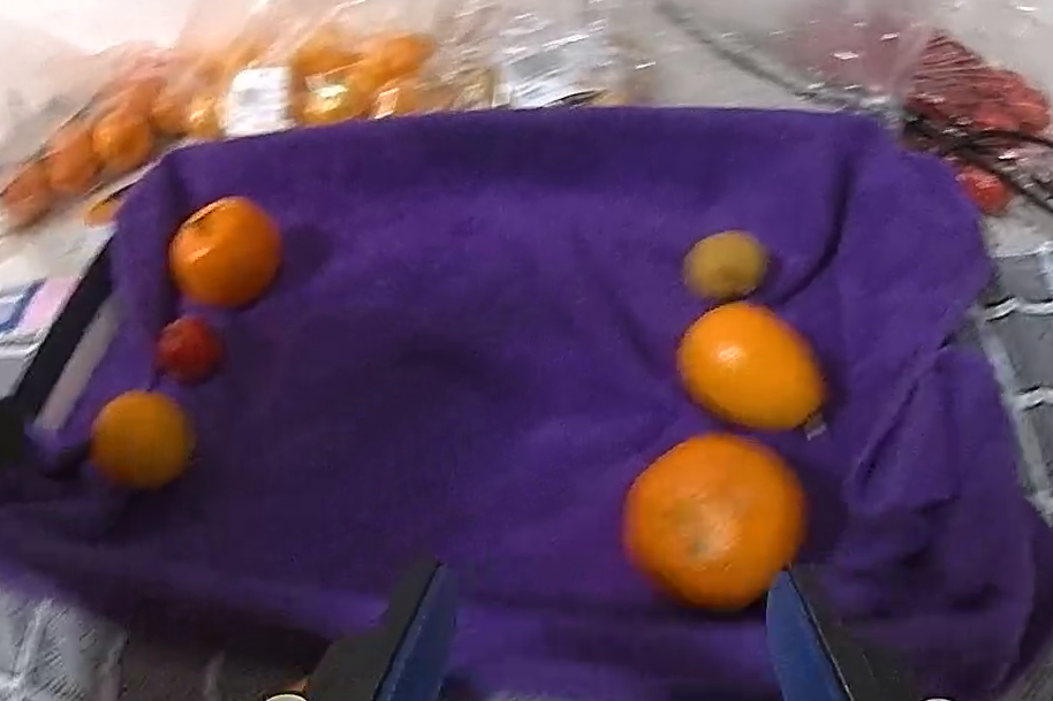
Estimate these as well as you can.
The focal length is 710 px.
[request] Assuming grippers parked at each side edge of the image and the closer one picks things up, will the left gripper pick up the oval orange fruit seen at (752, 365)?
[reply] No.
[request] Does a band rising from the image's bottom edge touch the mandarin seen at (714, 520) before it touches the oval orange fruit seen at (752, 365)?
[reply] Yes.
